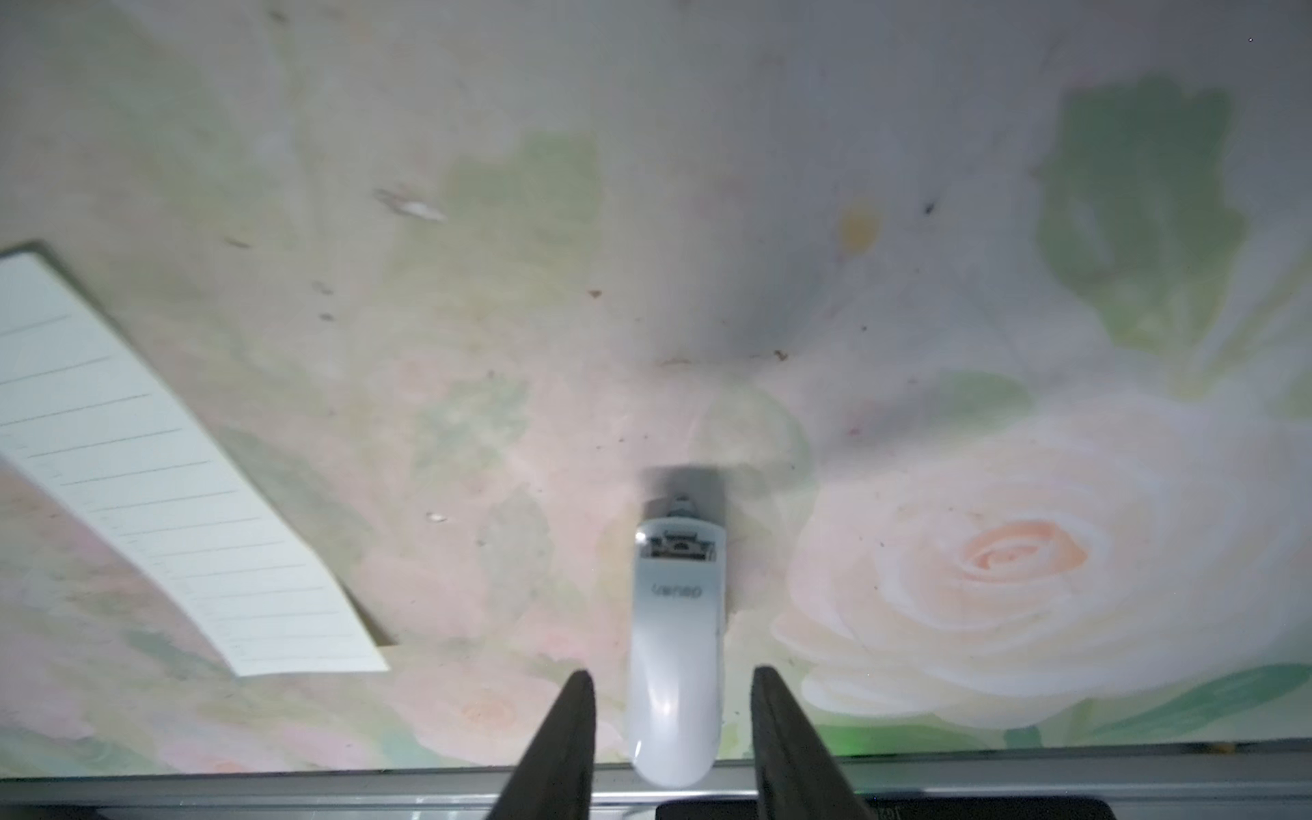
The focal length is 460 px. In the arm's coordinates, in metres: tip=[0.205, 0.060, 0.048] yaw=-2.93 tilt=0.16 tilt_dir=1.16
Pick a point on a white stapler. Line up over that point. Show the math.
White stapler: pixel (678, 633)
Spot straight below the gripper: (668, 649)
Offset right in the picture ≈ 0.002 m
Offset up in the picture ≈ 0.002 m
Picture right, in the arm's axes = (cos(yaw), sin(yaw)) = (cos(-2.93), sin(-2.93)) = (-0.978, -0.210)
Picture up, in the arm's axes = (-sin(yaw), cos(yaw)) = (0.210, -0.978)
Move = offset right * picture right + offset up * picture up = 0.002 * (-0.978, -0.210) + 0.002 * (0.210, -0.978) = (-0.002, -0.002) m
New position = tip + move = (0.205, 0.060) + (-0.002, -0.002) = (0.203, 0.058) m
Length of the move = sqrt((-0.002)^2 + (-0.002)^2) = 0.003 m
Lined up already (within 0.02 m)? 0.003 < 0.02, so yes
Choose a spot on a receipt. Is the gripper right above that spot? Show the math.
Receipt: pixel (162, 483)
Spot straight below the gripper: (668, 649)
Offset right in the picture ≈ -0.150 m
Offset up in the picture ≈ 0.007 m
Picture right, in the arm's axes = (cos(yaw), sin(yaw)) = (cos(-2.93), sin(-2.93)) = (-0.978, -0.210)
Picture up, in the arm's axes = (-sin(yaw), cos(yaw)) = (0.210, -0.978)
Move = offset right * picture right + offset up * picture up = -0.150 * (-0.978, -0.210) + 0.007 * (0.210, -0.978) = (0.148, 0.025) m
New position = tip + move = (0.205, 0.060) + (0.148, 0.025) = (0.353, 0.085) m
Length of the move = sqrt(0.148^2 + 0.025^2) = 0.150 m
Lined up (within 0.02 m)? 0.150 >= 0.02, so no
